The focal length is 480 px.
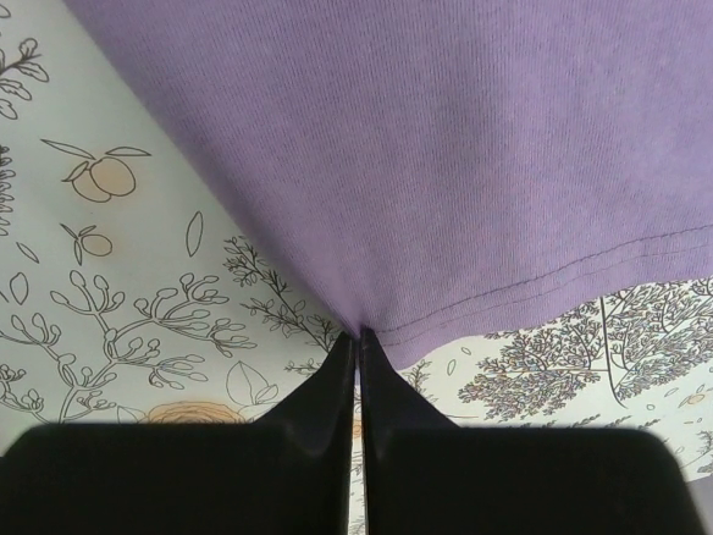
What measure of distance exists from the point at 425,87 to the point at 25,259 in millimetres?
101

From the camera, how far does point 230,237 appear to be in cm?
11.8

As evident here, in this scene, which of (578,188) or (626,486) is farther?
(578,188)

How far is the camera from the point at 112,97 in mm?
91

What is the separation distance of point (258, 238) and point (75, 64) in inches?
1.99

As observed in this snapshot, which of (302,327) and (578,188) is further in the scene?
(302,327)

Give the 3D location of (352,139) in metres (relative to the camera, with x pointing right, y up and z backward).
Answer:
(-0.001, 0.027, -0.102)

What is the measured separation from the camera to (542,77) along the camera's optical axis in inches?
3.86

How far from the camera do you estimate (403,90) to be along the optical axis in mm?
96

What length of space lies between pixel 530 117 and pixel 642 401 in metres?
0.17

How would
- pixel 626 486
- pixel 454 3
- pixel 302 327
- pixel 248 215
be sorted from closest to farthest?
1. pixel 626 486
2. pixel 454 3
3. pixel 248 215
4. pixel 302 327

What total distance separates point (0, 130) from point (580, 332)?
17.1cm

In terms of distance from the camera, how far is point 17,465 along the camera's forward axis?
3.2 cm

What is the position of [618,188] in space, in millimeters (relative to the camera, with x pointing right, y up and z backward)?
(66, 20, -119)

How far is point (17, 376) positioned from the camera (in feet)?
0.47

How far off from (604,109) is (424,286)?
60mm

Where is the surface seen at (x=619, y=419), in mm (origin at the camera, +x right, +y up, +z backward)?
(122, -70, -218)

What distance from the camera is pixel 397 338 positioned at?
14.3 centimetres

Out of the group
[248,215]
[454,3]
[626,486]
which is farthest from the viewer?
[248,215]

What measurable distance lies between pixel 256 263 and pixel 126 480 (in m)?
0.10

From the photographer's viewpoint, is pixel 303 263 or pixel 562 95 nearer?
pixel 562 95

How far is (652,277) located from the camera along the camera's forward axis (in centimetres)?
14.1

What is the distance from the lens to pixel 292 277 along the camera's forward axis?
0.13 m
